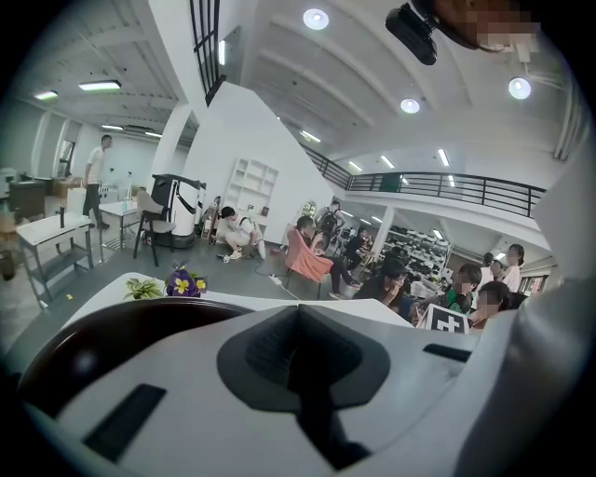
> Note to self: check how much farther the spot at pixel (365,160) is from the camera than the spot at pixel (250,129). Answer in feet.
13.8
> how far between the spot at pixel (259,113) and the spot at pixel (338,187)
Answer in feet.
14.7
> Which of the spot at pixel (338,187) and the spot at pixel (376,296) is the camera farther from?
spot at pixel (338,187)
> Estimate the distance from the camera to the spot at pixel (300,134). Answer in feet.
23.3
> Give me the depth of the spot at pixel (259,113). Answer in feet.
9.1
